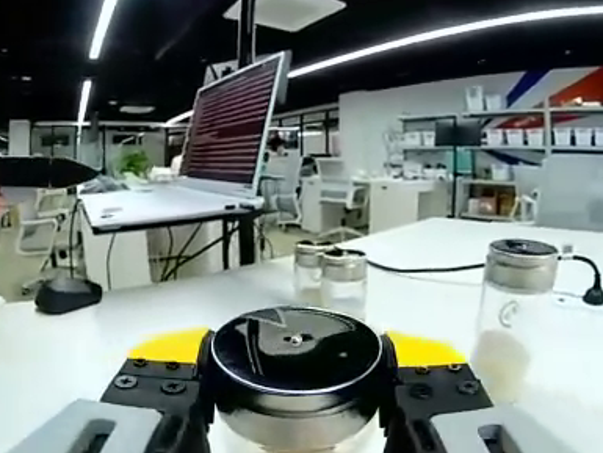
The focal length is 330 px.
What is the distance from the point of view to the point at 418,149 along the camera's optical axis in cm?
486.3

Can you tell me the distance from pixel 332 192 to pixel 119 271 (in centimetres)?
266.1

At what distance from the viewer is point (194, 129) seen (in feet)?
2.35

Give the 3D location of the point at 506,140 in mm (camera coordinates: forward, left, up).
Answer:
(4173, -3113, 1209)

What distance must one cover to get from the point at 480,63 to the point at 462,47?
1.847 ft

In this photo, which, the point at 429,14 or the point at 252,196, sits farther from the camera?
the point at 429,14

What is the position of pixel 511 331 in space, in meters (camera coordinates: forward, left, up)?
(0.182, -0.139, -0.075)

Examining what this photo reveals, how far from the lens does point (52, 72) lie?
3.59 metres

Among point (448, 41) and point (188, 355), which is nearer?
point (188, 355)

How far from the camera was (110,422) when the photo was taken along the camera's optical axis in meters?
0.05

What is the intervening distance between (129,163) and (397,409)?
10.287 feet

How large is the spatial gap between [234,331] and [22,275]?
276.5 cm

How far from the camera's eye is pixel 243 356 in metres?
0.09

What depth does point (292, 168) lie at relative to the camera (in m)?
2.77

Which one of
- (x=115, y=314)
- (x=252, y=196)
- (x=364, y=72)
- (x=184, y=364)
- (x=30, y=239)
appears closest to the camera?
(x=184, y=364)

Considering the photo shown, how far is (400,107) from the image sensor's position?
16.772 feet

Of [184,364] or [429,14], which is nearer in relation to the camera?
[184,364]

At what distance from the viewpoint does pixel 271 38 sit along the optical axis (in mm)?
3781

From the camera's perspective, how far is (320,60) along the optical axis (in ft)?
13.63

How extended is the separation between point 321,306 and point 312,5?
3.21 meters

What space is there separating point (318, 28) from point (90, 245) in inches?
138.30

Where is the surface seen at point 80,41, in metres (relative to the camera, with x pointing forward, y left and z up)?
(3.016, 2.846, 2.253)

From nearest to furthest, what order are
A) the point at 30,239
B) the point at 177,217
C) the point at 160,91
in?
the point at 177,217 → the point at 30,239 → the point at 160,91
